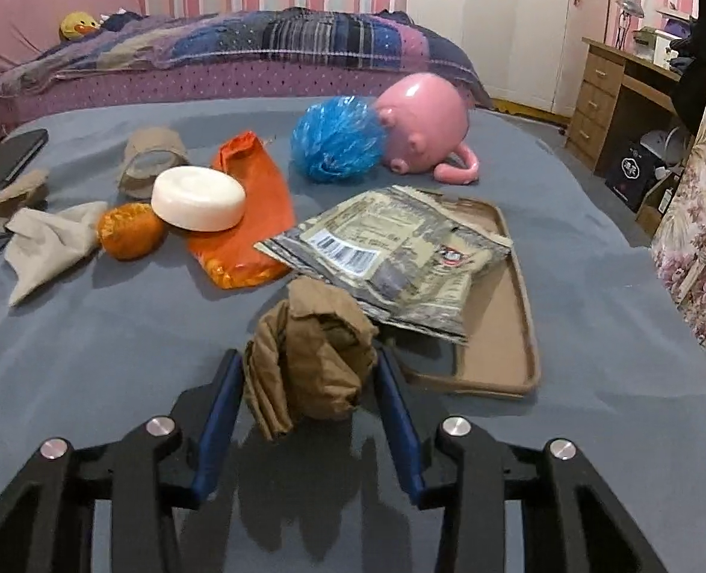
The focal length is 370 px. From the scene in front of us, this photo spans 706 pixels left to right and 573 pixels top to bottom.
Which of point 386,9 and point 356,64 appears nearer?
point 356,64

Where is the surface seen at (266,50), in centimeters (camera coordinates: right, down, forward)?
(-24.7, -71.9, 94.4)

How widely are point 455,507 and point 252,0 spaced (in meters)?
3.260

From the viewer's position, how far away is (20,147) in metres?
0.271

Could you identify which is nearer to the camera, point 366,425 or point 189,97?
point 366,425

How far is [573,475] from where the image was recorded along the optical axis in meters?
0.060

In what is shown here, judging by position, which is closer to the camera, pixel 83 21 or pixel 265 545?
pixel 265 545

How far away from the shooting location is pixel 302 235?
0.564ft

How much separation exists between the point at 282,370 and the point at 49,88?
61.89 inches

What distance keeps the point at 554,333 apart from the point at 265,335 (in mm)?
152

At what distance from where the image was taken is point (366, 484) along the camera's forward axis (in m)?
0.120

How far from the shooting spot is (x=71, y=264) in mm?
167

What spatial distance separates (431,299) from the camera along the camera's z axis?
15.2 centimetres

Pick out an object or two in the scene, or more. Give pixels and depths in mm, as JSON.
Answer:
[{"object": "tan tray", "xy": [504, 321], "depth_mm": 178}, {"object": "white soap bar", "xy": [197, 198], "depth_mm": 198}, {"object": "crumpled brown paper wad", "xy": [311, 356], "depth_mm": 106}, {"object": "crinkled foil packet", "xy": [396, 257], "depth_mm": 170}, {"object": "orange wrapper", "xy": [248, 220], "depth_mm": 215}]

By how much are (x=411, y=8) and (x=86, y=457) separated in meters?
2.582

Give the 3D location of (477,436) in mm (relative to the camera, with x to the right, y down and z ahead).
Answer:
(28, 33, 75)

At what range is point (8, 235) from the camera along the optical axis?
183 mm

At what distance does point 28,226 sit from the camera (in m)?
0.171
